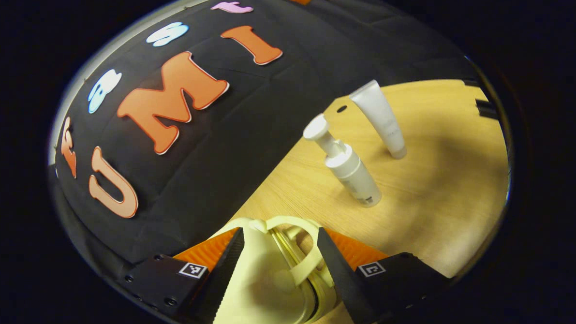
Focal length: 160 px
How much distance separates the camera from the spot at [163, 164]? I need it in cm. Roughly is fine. 47 centimeters
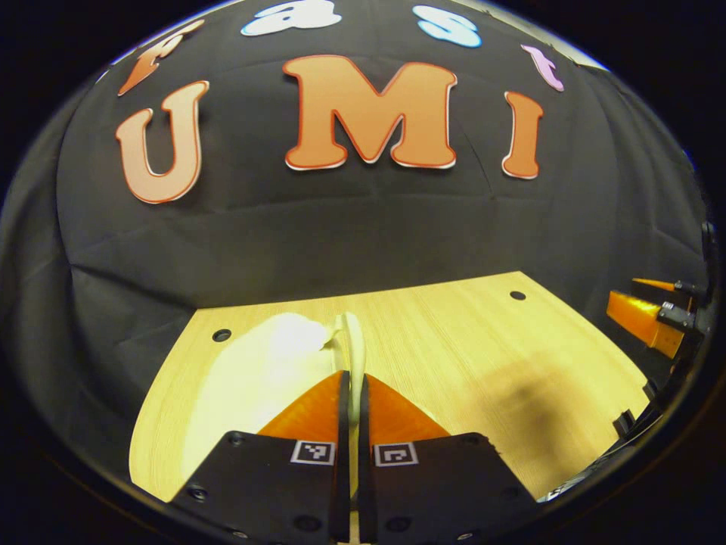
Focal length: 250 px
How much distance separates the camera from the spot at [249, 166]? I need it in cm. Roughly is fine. 46 centimeters
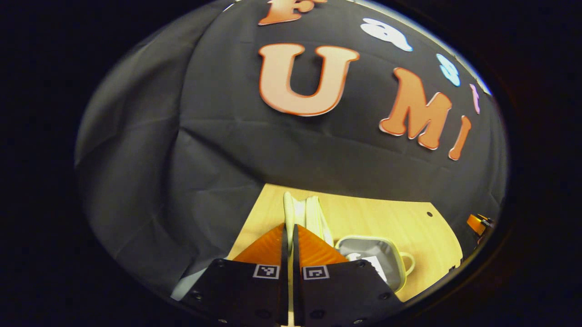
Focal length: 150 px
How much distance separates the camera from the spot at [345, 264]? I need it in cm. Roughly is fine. 6 centimeters
